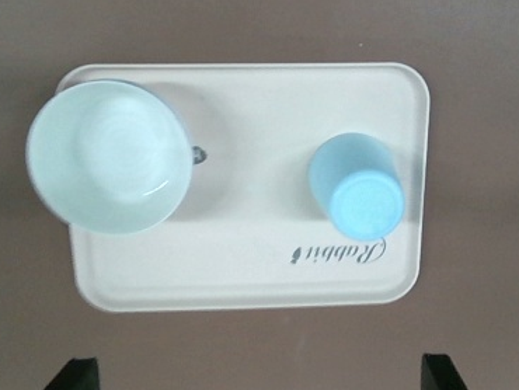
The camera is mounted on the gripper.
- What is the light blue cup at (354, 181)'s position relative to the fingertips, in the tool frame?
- right 0.050 meters; up 0.027 meters; forward 0.228 meters
